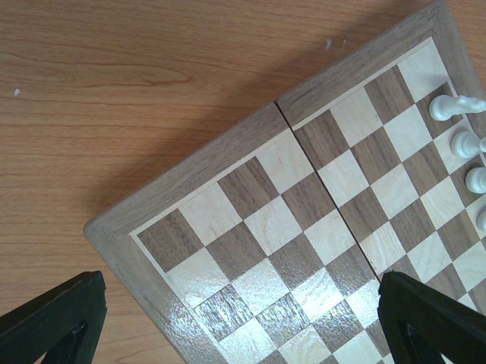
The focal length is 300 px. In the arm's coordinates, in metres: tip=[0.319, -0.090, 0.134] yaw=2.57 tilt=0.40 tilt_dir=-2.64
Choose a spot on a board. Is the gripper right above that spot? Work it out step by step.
Board: pixel (255, 250)
Spot straight below the gripper: (212, 225)
Gap right in the image ≈ 0.028 m
Gap up in the image ≈ -0.018 m
Image right, in the arm's axes = (cos(yaw), sin(yaw)) = (cos(2.57), sin(2.57)) = (-0.841, 0.541)
Image up, in the arm's axes = (-sin(yaw), cos(yaw)) = (-0.541, -0.841)
Move = gap right × image right + gap up × image up = 0.028 × (-0.841, 0.541) + (-0.018) × (-0.541, -0.841) = (-0.014, 0.030) m
Target = tip + move = (0.319, -0.090) + (-0.014, 0.030) = (0.305, -0.060) m
Distance to move = √((-0.014)² + 0.030²) = 0.033 m
Lined up (within 0.02 m)? 0.033 ≥ 0.02, so no
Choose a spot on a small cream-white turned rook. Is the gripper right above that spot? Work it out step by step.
Small cream-white turned rook: pixel (444, 106)
Spot straight below the gripper: (212, 225)
Gap right in the image ≈ 0.161 m
Gap up in the image ≈ 0.079 m
Image right, in the arm's axes = (cos(yaw), sin(yaw)) = (cos(2.57), sin(2.57)) = (-0.841, 0.541)
Image up, in the arm's axes = (-sin(yaw), cos(yaw)) = (-0.541, -0.841)
Move = gap right × image right + gap up × image up = 0.161 × (-0.841, 0.541) + 0.079 × (-0.541, -0.841) = (-0.178, 0.021) m
Target = tip + move = (0.319, -0.090) + (-0.178, 0.021) = (0.141, -0.069) m
Distance to move = √((-0.178)² + 0.021²) = 0.179 m
Lined up (within 0.02 m)? 0.179 ≥ 0.02, so no
